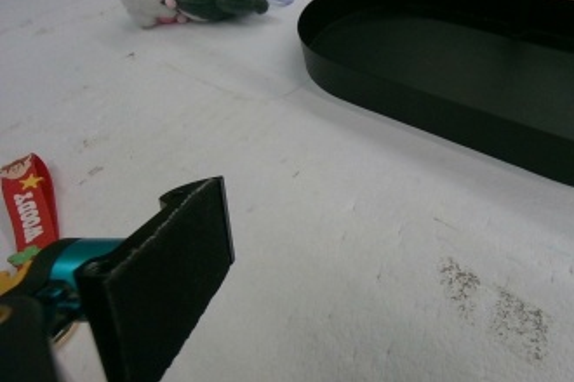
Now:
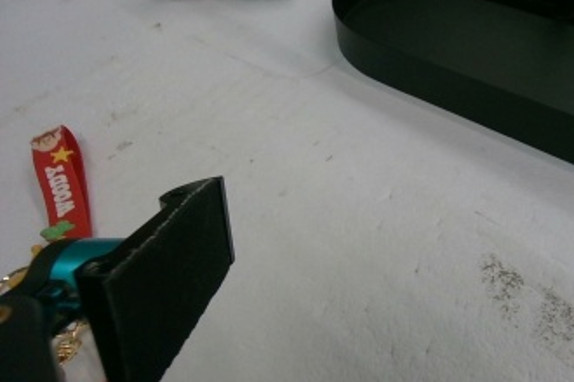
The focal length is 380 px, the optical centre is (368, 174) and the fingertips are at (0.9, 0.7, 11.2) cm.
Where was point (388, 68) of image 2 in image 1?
[353, 88]
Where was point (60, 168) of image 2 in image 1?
[29, 194]
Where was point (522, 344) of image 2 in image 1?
[478, 340]
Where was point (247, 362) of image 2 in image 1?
[214, 373]
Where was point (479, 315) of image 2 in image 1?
[437, 315]
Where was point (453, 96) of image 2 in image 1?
[413, 111]
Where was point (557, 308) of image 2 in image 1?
[511, 304]
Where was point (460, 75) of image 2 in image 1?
[417, 91]
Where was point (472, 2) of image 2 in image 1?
[432, 24]
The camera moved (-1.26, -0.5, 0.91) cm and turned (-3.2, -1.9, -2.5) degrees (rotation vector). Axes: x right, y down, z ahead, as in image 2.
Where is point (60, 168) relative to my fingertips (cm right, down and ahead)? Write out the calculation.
In image 1: (29, 194)
Lens distortion: small, but the point shifts too little to triangulate reliably
Depth by eye: about 20.1 cm
Right of the camera: about -16.5 cm
Down from the camera: about -0.4 cm
From the fingertips = (right, down, depth) - fingertips = (-16.5, -0.4, 20.1) - (0.9, 0.7, 11.2) = (-17.4, -1.1, 8.9) cm
Would closing now pinch that exact spot? no
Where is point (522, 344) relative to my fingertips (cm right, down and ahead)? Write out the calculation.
In image 1: (478, 340)
Lens distortion: small
With the camera's turn undone = (478, 340) rotated by (3.2, 1.9, 2.5) degrees = (482, 322)
Parallax in x = 482 - 522 = -40 px
Pixels from centre = 482 - 368 = 114 px
Depth = (focal length * move right - pixels from centre * move ahead) / parallax = (380 * (-1.26) - 114 * 0.91) / (-40) = (-478.8 - 103.74) / (-40) = -582.54 / (-40) = 14.6 cm
Right of the camera = (x - centre x) * depth / focal length = (522 - 368) * 14.6 / 380 = 5.9 cm
Down from the camera = (y - centre y) * depth / focal length = (344 - 174) * 14.6 / 380 = 6.5 cm
From the fingertips = (right, down, depth) - fingertips = (5.9, 6.5, 14.6) - (0.9, 0.7, 11.2) = (5.0, 5.8, 3.4) cm
Would closing now pinch that exact spot? no
